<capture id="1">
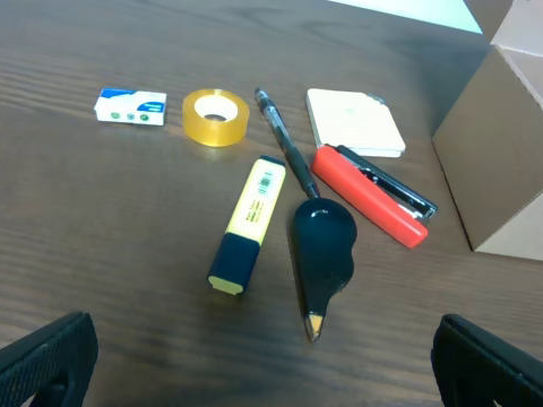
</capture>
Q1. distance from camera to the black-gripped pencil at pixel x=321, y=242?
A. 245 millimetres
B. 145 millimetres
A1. A. 245 millimetres

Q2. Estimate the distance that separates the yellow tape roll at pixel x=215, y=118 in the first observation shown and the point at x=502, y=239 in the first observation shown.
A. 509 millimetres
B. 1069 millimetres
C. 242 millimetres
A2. C. 242 millimetres

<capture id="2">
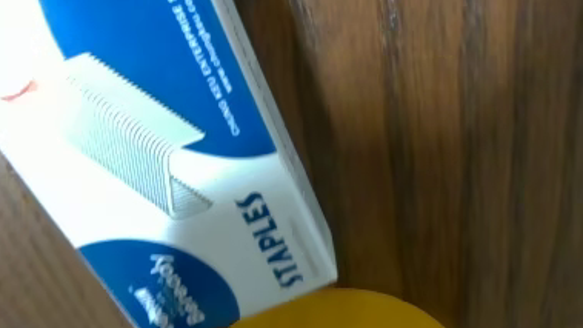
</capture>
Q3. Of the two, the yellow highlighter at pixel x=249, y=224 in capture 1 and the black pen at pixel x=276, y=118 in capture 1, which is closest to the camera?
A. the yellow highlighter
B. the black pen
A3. A. the yellow highlighter

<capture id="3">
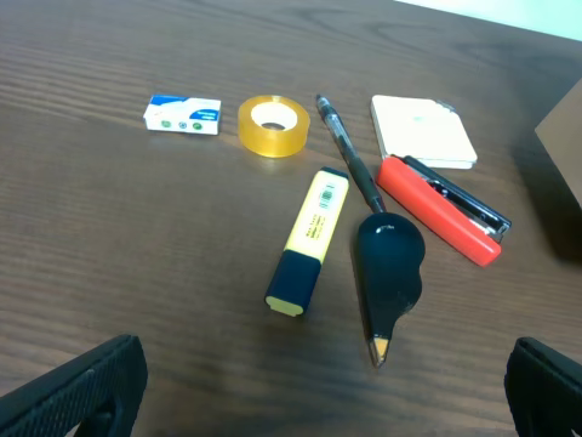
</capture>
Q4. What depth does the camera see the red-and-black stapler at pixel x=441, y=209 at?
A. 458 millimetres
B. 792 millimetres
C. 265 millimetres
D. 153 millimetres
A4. C. 265 millimetres

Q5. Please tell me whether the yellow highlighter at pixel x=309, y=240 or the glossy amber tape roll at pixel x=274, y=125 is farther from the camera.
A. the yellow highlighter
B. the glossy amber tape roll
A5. B. the glossy amber tape roll

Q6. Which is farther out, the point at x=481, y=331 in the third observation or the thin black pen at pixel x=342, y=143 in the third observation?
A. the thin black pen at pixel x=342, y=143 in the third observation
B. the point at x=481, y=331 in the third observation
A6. A. the thin black pen at pixel x=342, y=143 in the third observation

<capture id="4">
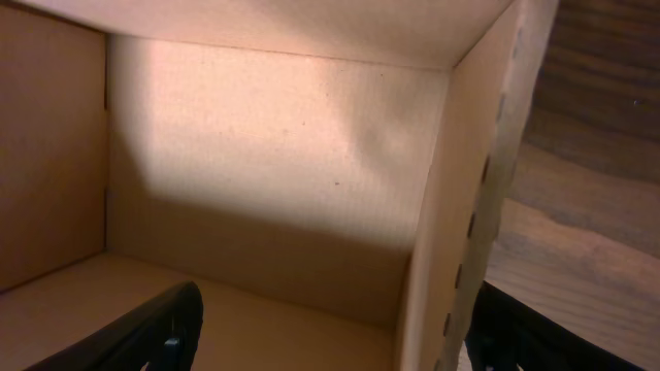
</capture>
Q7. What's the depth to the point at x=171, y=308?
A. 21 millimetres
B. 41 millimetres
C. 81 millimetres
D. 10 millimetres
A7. C. 81 millimetres

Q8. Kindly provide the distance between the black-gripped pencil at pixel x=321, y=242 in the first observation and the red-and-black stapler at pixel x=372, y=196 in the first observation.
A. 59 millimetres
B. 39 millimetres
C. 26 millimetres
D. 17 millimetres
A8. A. 59 millimetres

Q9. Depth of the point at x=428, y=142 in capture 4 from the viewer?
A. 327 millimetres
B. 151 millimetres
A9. B. 151 millimetres

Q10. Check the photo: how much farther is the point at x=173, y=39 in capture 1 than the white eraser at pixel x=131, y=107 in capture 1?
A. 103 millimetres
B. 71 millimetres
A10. A. 103 millimetres

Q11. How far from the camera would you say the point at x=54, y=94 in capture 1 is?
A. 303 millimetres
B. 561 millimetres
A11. A. 303 millimetres

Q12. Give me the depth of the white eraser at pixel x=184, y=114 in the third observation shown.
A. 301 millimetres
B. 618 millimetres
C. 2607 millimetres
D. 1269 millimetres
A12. A. 301 millimetres

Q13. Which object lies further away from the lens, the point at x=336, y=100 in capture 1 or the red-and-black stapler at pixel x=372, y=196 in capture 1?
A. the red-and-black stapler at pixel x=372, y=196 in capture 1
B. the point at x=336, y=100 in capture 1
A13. B. the point at x=336, y=100 in capture 1

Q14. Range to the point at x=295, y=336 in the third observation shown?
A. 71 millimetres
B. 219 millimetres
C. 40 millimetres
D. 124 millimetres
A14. B. 219 millimetres

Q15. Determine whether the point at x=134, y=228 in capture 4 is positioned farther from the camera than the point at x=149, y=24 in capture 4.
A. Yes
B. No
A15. A. Yes

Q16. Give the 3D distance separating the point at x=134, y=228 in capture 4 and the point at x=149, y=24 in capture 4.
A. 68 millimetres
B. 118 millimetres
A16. B. 118 millimetres

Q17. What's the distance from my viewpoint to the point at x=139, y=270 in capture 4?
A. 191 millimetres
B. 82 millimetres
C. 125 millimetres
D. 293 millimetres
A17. A. 191 millimetres

